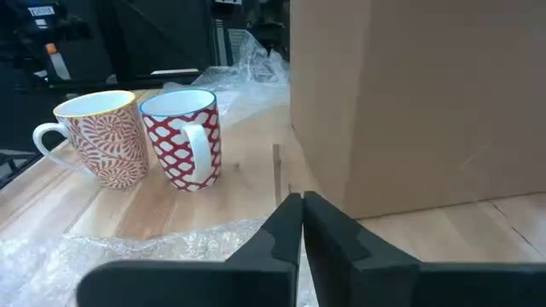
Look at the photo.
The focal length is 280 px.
direction to move the mug @ (97, 116) to reach the box @ (418, 107), left or right: right
The vertical direction in the image that takes the gripper toward the box @ (418, 107) is up.
